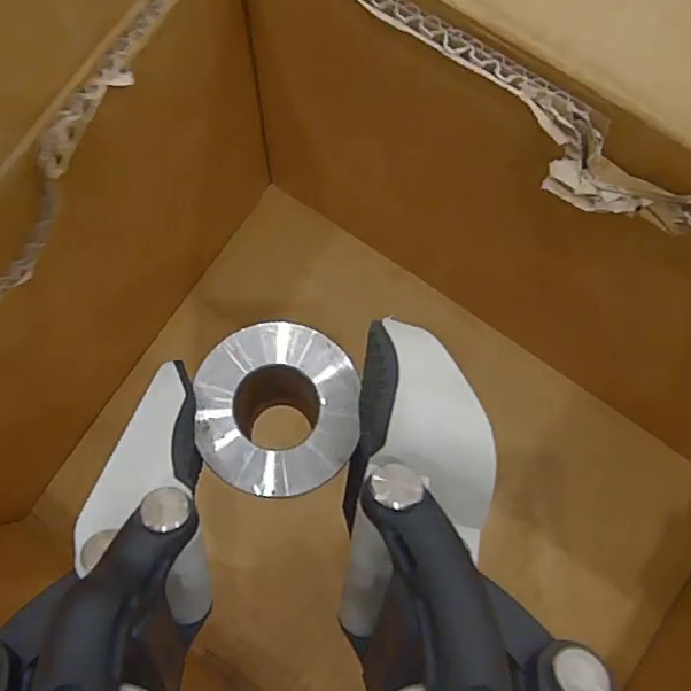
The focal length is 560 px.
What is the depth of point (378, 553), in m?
0.083
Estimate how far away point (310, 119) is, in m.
0.210
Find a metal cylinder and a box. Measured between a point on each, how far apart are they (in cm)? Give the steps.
Metal cylinder: at (327, 381), depth ≈ 11.7 cm
Box: at (638, 70), depth ≈ 13.5 cm
Difference across the image ≈ 11.0 cm
Depth difference = 13.5 - 11.7 = 1.8 cm
Total distance = sqrt(difference across the image^2 + depth difference^2) = sqrt(11.0^2 + 1.8^2) = 11.1 cm
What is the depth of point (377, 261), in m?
0.291
